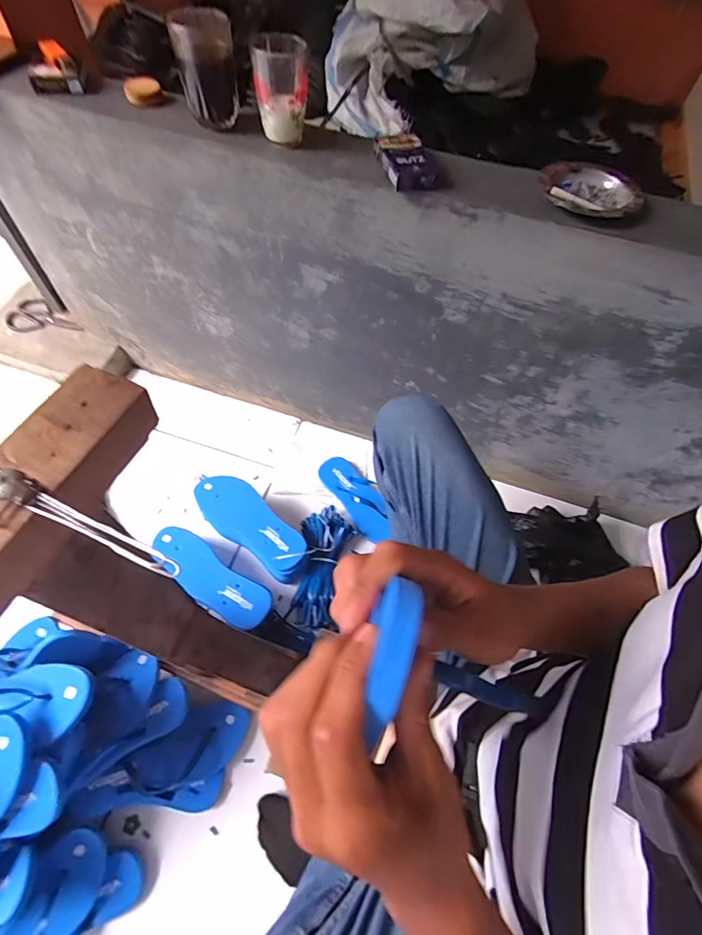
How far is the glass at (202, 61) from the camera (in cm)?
53.7
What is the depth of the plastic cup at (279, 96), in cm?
53.7
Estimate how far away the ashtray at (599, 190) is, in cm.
51.7
